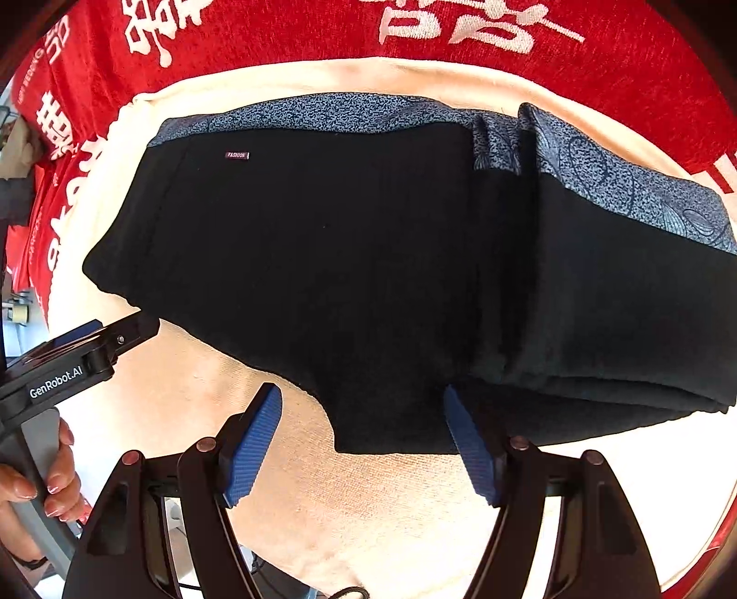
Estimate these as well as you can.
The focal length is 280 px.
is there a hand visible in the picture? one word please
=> yes
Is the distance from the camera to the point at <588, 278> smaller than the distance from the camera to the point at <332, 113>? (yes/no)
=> yes
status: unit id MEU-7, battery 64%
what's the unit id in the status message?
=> it's MEU-7
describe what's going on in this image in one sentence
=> a partly folded dark garment lies on a pale cloth in front of a gripper's open jaws, while a hand holds a second gripper at the left.
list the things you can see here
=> a black garment with blue patterned trim, a cream cloth, red fabric with white characters, gripper jaws with blue pads, and a hand holding another gripper.
